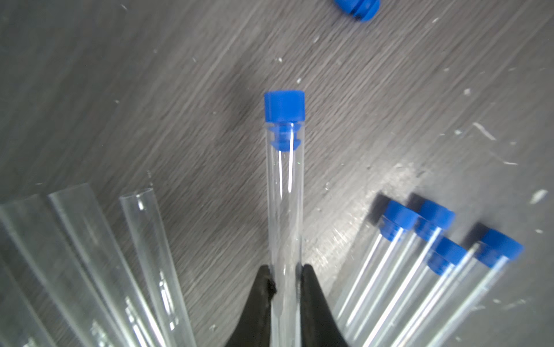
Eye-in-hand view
<question>What is the length of the blue fitted stopper @ (x=449, y=253) at its widest or tallest, whichever is longer (centimetres)? Number only.</question>
<answer>2.1</answer>
